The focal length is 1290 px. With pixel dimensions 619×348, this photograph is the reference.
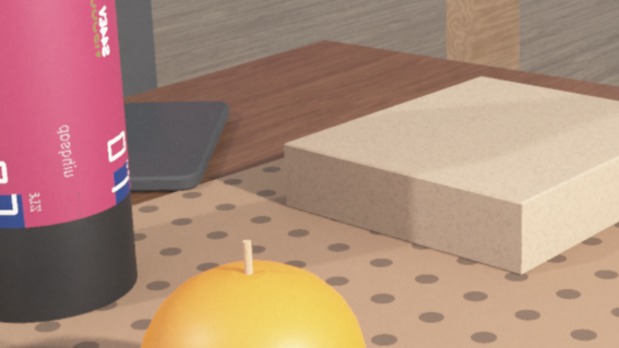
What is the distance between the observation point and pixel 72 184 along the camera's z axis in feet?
1.640

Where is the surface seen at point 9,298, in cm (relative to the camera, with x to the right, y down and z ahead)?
(-11.7, 4.8, 50.8)

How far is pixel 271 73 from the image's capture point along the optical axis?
2.895ft

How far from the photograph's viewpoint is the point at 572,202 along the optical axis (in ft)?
1.813

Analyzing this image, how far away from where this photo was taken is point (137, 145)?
0.702 metres

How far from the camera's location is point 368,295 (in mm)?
522

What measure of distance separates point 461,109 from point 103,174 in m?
0.220

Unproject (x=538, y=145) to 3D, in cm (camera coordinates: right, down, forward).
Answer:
(10.7, -1.3, 59.5)

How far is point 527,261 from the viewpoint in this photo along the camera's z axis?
1.755ft

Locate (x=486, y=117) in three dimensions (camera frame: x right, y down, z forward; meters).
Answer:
(0.089, -0.028, 0.643)

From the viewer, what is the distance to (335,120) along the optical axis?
2.519 ft

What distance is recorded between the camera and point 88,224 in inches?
20.02

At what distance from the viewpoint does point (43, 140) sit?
1.606 feet
